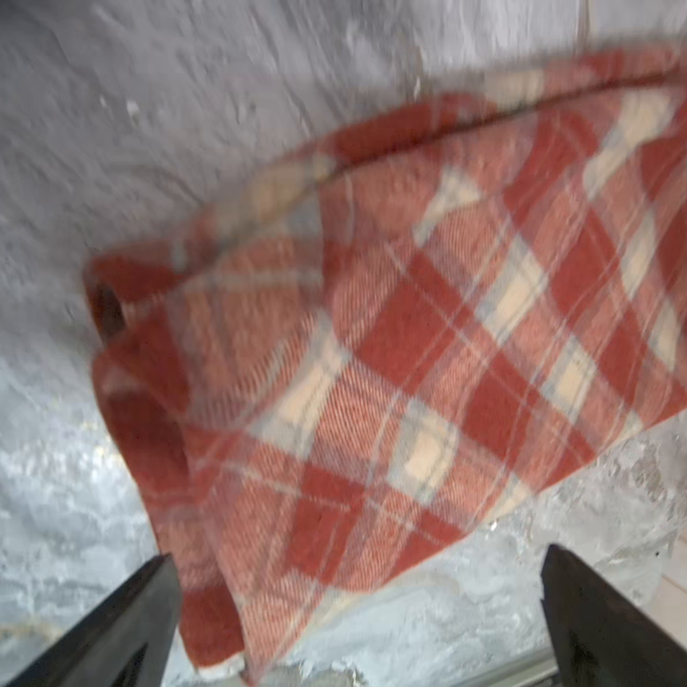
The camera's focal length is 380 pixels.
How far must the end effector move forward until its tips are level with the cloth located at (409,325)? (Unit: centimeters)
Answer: Approximately 9.3 centimeters.
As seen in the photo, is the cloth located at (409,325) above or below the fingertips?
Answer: In the photo, the cloth located at (409,325) is above the fingertips.
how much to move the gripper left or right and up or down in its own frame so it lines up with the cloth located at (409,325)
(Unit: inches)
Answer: The gripper should go 0.9 inches right and 0.8 inches up.
